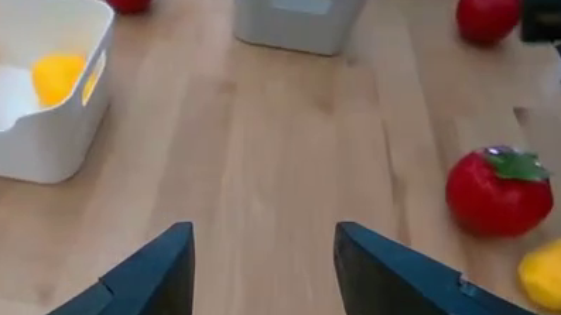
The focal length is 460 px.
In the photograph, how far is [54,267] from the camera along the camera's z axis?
0.28 metres

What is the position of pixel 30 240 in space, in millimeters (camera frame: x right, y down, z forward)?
(-171, 57, 293)

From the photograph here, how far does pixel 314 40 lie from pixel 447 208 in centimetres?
21.4

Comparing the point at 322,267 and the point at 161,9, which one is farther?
the point at 161,9

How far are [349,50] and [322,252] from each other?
265mm

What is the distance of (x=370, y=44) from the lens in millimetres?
537

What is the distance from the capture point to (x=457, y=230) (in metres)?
0.38

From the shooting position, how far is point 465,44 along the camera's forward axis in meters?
0.57

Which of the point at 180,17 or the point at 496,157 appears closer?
the point at 496,157

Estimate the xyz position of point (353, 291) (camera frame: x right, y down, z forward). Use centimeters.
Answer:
(1.5, 2.8, 9.5)

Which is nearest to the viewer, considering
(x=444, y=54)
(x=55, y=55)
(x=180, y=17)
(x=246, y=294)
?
(x=246, y=294)

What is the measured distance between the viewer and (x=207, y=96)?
1.396 feet

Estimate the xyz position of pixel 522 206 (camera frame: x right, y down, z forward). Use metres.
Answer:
(0.164, 0.034, 0.335)

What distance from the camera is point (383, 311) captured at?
0.269ft

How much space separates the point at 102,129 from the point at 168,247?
0.32 meters

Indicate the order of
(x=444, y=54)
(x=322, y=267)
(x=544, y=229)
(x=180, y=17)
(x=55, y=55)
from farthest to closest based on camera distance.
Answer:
(x=444, y=54) → (x=180, y=17) → (x=544, y=229) → (x=55, y=55) → (x=322, y=267)

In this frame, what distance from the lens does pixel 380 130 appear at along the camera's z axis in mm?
440

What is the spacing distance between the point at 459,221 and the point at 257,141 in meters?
0.17

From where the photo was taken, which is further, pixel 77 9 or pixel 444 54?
pixel 444 54

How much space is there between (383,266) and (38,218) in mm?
294

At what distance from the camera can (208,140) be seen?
1.274ft

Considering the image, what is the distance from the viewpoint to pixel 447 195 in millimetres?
371
